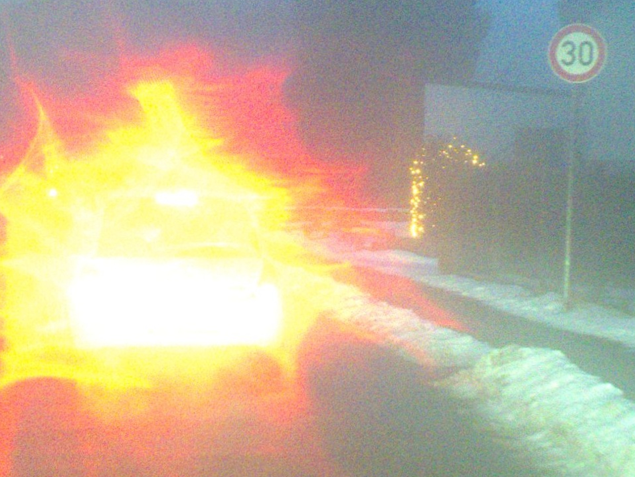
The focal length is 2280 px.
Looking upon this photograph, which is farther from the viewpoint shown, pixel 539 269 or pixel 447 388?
pixel 539 269

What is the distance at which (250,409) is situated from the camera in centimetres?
1597

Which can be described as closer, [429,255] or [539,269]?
[539,269]

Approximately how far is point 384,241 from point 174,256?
74.5ft

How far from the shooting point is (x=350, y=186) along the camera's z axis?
55185 millimetres

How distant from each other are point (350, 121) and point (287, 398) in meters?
39.6

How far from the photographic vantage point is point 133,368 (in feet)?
52.5

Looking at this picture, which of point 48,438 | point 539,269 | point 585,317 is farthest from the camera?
point 539,269

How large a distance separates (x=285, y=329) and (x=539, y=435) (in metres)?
3.27

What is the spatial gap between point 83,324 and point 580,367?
3845 mm

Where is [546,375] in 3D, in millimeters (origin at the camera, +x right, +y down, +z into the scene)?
(1542, 917, 15331)

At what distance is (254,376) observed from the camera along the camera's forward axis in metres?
16.1

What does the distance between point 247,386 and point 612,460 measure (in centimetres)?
485

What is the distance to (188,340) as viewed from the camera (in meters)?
16.0

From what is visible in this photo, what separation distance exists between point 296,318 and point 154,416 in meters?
1.22

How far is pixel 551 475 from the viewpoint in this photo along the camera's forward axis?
11.5 m

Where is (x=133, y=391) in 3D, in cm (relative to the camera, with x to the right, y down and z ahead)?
(-128, 106, 1589)

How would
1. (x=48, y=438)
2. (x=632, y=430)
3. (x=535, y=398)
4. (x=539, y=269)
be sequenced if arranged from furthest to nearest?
1. (x=539, y=269)
2. (x=535, y=398)
3. (x=48, y=438)
4. (x=632, y=430)

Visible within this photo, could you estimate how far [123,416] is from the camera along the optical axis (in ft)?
51.7

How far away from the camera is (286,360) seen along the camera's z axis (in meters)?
16.2

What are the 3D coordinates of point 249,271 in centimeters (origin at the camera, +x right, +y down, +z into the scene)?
(-48, 23, 1611)

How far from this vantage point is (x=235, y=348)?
16.0 metres

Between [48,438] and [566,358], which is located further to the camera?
[566,358]
